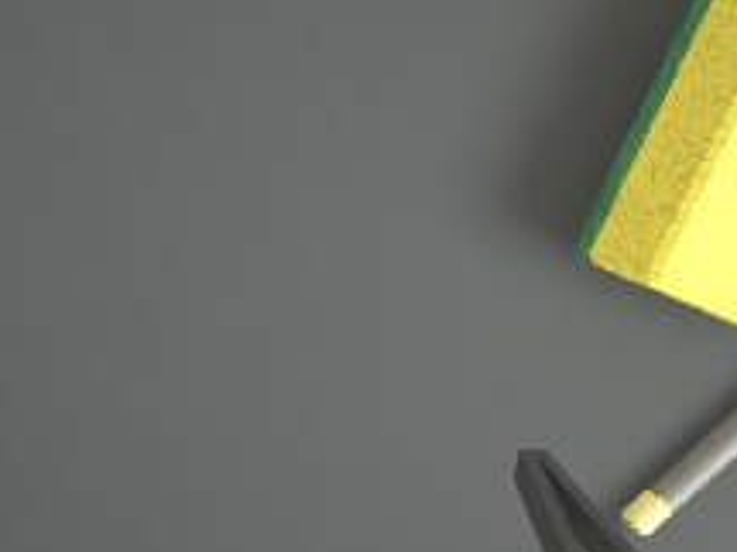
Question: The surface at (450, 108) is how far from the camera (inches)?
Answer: That's 9.0in.

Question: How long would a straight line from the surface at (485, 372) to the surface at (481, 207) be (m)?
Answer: The distance is about 0.046m.

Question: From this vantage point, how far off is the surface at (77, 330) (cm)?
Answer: 20.7cm.

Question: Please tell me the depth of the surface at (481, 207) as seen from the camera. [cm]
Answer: Looks like 23.7cm.

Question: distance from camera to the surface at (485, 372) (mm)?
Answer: Close to 250mm.

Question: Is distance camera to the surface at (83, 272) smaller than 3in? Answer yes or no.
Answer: No.

